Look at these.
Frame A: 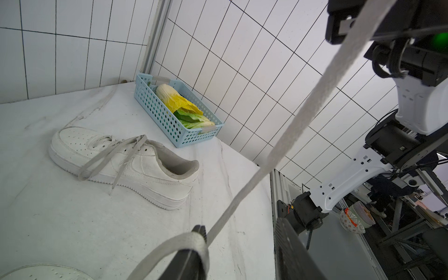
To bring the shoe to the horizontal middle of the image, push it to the right.
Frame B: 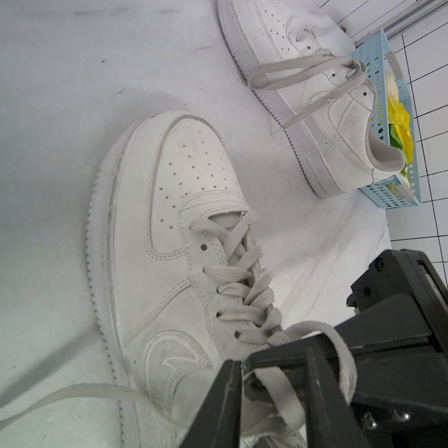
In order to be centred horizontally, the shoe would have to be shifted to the left.
